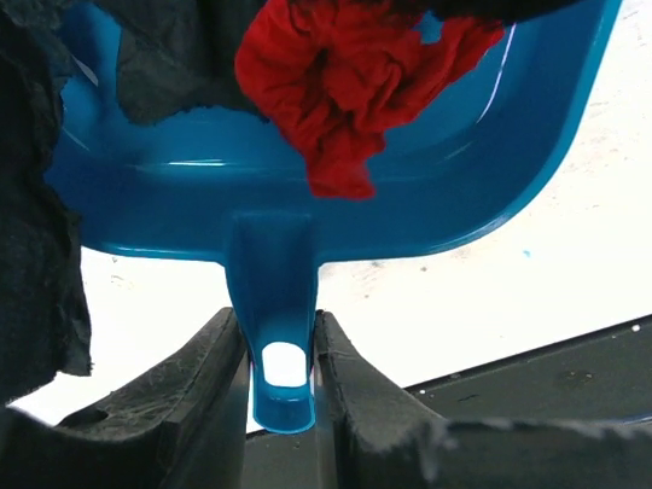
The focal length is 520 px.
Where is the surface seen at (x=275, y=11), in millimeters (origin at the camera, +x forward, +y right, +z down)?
(86, -8, -38)

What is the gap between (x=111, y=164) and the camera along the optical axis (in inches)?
4.86

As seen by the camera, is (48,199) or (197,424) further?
(48,199)

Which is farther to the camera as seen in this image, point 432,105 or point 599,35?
point 432,105

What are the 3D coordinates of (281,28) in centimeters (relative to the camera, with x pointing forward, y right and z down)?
(8.7, -0.7, -3.6)

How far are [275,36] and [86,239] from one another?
0.059 metres

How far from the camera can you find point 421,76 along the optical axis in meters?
0.094

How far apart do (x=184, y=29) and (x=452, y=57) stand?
4.7 centimetres

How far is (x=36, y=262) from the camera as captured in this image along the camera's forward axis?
89 millimetres

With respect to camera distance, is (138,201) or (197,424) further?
(138,201)

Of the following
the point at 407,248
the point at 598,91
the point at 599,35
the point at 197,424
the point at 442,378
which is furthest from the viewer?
the point at 442,378

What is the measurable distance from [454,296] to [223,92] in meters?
0.125

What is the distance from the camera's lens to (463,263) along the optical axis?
184 mm

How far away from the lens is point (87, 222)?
11.2 centimetres

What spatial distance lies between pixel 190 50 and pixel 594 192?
0.131 metres

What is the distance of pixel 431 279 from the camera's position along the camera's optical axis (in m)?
0.189

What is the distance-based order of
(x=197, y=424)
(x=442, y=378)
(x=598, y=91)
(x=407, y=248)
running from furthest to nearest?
(x=442, y=378) > (x=598, y=91) > (x=407, y=248) > (x=197, y=424)

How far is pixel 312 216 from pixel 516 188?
0.043 m

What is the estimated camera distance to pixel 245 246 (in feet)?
0.389

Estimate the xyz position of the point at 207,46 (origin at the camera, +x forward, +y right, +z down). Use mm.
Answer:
(94, -22, -36)

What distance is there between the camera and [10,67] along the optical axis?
0.275 feet

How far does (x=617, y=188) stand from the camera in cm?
16.4

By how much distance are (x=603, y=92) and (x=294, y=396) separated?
0.386 feet
